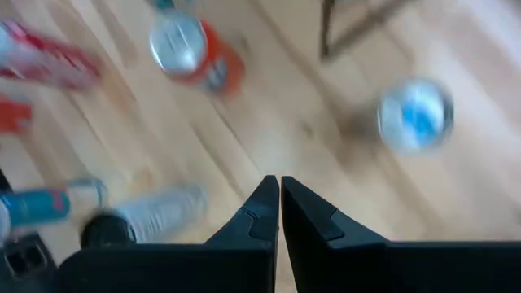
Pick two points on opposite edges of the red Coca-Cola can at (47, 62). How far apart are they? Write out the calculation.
Physical size: about 5.7 cm
Edge pixels: (44, 83), (51, 37)
Size in the image = sqrt((51 - 44)^2 + (83 - 37)^2) = 47 px
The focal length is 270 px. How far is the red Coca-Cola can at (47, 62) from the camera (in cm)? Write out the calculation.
Distance from the camera = focal length * physical size / size in the image = 270 * 5.7 / 47 = 32.7 cm
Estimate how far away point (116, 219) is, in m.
0.219
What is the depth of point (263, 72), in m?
0.348
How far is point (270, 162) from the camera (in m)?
0.348
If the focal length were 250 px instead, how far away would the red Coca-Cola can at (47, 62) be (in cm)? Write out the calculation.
Distance from the camera = focal length * physical size / size in the image = 250 * 5.7 / 47 = 30.3 cm
